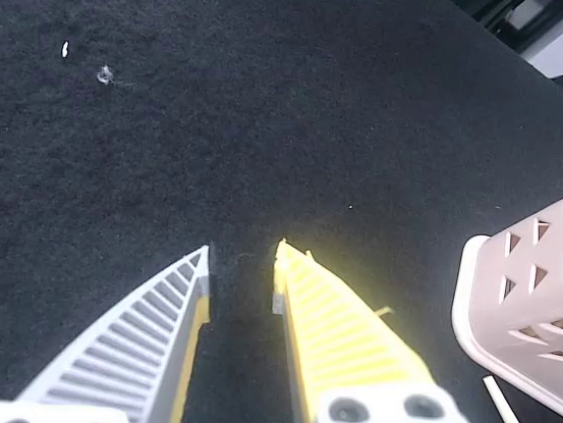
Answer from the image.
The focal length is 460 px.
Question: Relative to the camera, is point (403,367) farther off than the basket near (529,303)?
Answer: No.

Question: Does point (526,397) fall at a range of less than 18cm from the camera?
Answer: No.

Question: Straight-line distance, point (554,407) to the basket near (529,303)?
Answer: About 0.068m.

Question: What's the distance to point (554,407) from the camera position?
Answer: About 0.226m.

